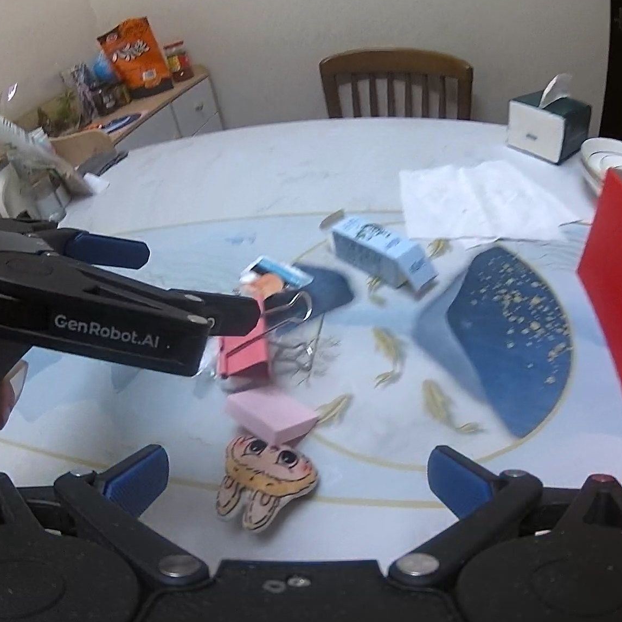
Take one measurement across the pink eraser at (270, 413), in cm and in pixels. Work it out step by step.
True size ≈ 4.7 cm
Edge pixels: (237, 392), (303, 435)
Apparent size = √((303 − 237)² + (435 − 392)²) = 79 px
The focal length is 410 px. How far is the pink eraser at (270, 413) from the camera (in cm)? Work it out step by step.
Depth = focal length × true size / apparent size = 410 × 4.7 / 79 = 24.4 cm
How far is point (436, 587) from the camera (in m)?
0.05
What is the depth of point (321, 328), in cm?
30.3
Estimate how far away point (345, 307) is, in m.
0.31
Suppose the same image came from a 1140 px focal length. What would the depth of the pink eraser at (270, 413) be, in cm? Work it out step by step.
Depth = focal length × true size / apparent size = 1140 × 4.7 / 79 = 67.8 cm
